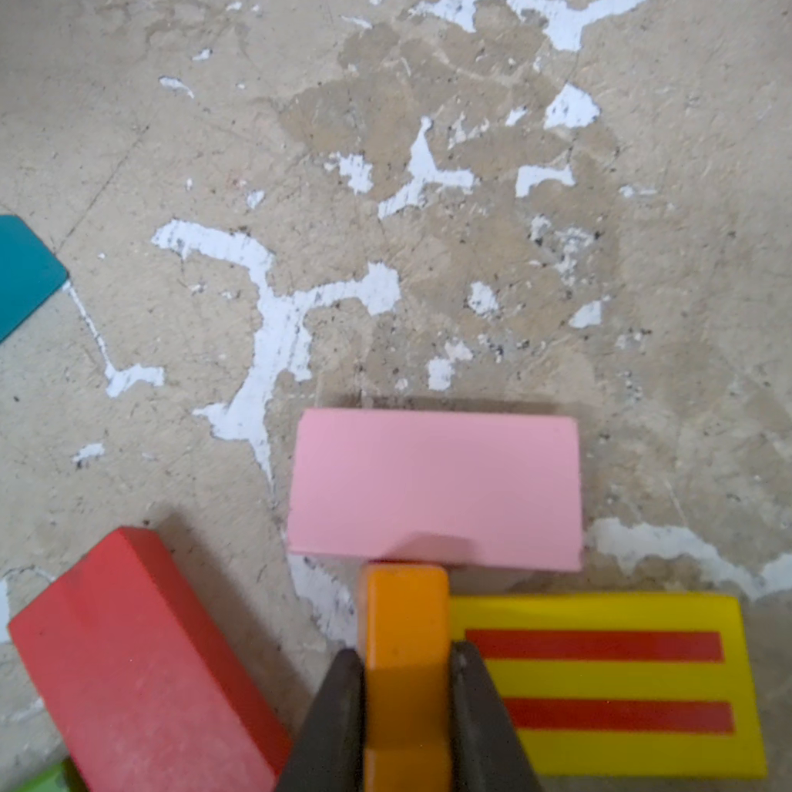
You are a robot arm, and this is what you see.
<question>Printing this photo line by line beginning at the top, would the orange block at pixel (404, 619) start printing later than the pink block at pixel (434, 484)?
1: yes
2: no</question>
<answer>1</answer>
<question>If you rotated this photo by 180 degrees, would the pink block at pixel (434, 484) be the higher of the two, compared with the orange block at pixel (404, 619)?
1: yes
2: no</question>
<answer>2</answer>
